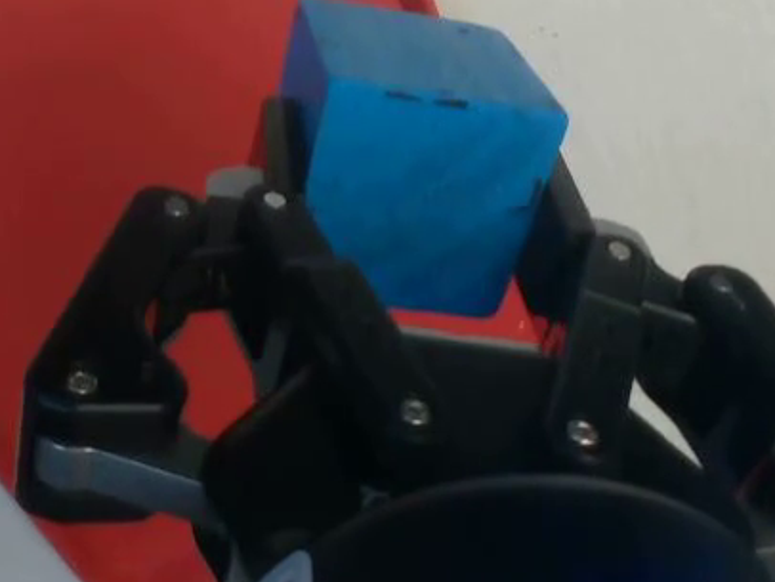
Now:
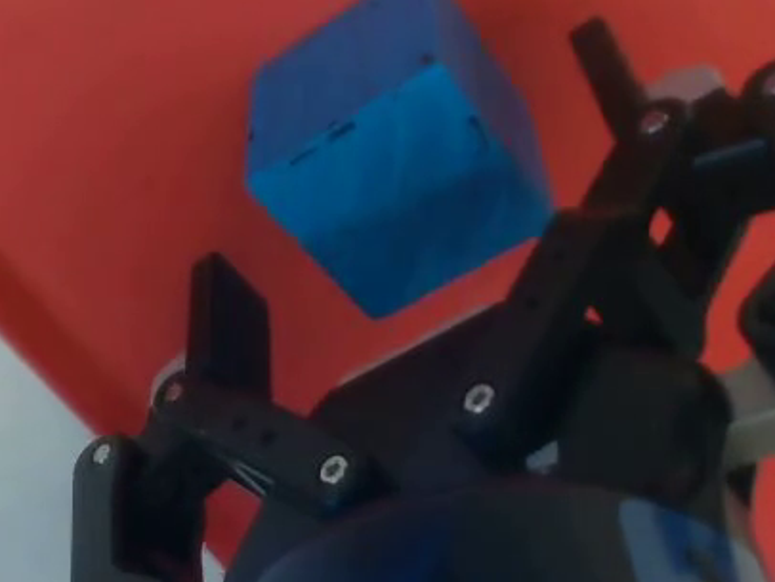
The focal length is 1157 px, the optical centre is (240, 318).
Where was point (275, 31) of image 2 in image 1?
[20, 36]
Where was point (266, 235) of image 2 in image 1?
[15, 184]
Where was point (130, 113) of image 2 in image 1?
out of view
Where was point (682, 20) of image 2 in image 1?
[267, 39]
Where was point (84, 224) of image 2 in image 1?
out of view
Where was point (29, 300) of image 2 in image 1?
out of view
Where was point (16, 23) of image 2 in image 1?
out of view
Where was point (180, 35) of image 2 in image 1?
out of view
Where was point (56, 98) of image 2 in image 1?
out of view
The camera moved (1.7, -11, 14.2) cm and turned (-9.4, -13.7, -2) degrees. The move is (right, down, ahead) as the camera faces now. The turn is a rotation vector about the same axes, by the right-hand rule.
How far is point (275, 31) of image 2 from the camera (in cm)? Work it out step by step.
Match in image 1: (20, 36)
Lens distortion: small
Corrected for the turn = (20, 36) rotated by (9.4, 13.7, 2) degrees = (309, -173)
Shift in y = -173 - 31 = -204 px
Pixels from centre = -173 - 318 = -491 px
Depth = (focal length × move down - pixels from centre × move ahead) / shift = (1157 × (-11) - (-491) × 14.2) / (-204) = (-12727 - (-6972.2)) / (-204) = -5754.8 / (-204) = 28.2 cm
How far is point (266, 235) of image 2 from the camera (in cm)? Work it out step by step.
Match in image 1: (15, 184)
Lens distortion: small
Corrected for the turn = (15, 184) rotated by (9.4, 13.7, 2) degrees = (300, -14)
Shift in y = -14 - 235 = -249 px
Pixels from centre = -14 - 318 = -332 px
Depth = (focal length × move down - pixels from centre × move ahead) / shift = (1157 × (-11) - (-332) × 14.2) / (-249) = (-12727 - (-4714.4)) / (-249) = -8012.6 / (-249) = 32.2 cm
